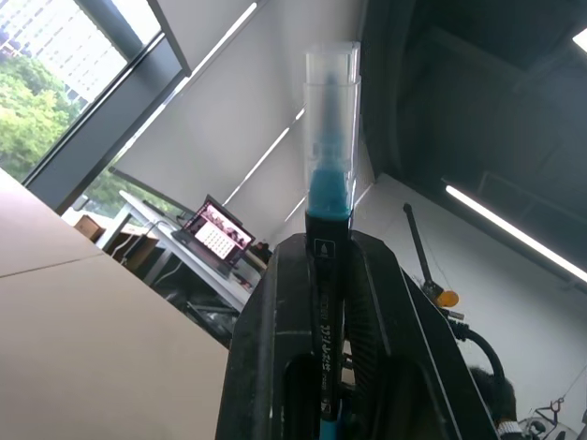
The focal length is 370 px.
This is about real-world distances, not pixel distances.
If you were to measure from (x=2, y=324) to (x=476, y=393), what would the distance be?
0.375 meters

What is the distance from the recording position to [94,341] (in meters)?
0.380

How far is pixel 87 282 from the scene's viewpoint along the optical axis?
0.484 metres

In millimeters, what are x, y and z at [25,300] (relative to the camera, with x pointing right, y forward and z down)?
(-262, 358, 79)

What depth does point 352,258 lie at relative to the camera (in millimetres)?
85

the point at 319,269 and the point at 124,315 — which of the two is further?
the point at 124,315

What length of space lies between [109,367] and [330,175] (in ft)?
1.207

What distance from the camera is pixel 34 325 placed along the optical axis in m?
0.335

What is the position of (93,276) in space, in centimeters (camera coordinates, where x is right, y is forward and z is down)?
(-27.8, 50.9, 7.9)

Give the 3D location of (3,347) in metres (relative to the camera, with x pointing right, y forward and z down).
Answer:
(-0.226, 0.284, 0.100)

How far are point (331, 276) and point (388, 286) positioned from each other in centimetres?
1.6

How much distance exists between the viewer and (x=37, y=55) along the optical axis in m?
1.523

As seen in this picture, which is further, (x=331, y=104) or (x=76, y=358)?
(x=76, y=358)

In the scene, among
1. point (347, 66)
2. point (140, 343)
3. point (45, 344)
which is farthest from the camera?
point (140, 343)

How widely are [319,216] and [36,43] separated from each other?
190.8 cm

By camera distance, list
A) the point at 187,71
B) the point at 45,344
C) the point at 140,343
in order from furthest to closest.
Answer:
1. the point at 187,71
2. the point at 140,343
3. the point at 45,344

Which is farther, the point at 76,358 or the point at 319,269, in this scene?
the point at 76,358

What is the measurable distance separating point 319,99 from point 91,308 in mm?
450

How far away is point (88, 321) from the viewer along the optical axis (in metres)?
0.403

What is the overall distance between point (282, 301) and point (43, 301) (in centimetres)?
40.6

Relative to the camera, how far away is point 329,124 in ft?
0.261

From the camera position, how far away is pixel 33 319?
34.0cm

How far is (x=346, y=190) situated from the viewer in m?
0.084
